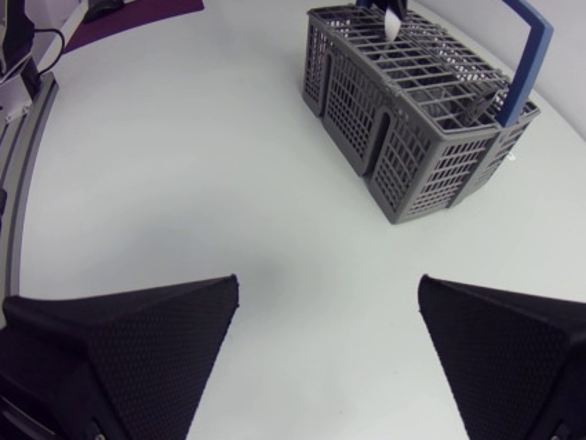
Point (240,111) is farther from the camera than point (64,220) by 9 cm.
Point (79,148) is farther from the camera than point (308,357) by 11 cm.
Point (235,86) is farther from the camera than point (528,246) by 12 cm.
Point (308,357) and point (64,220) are 28 cm apart.
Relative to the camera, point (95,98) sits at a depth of 38 cm.
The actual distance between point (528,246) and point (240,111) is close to 37 cm.
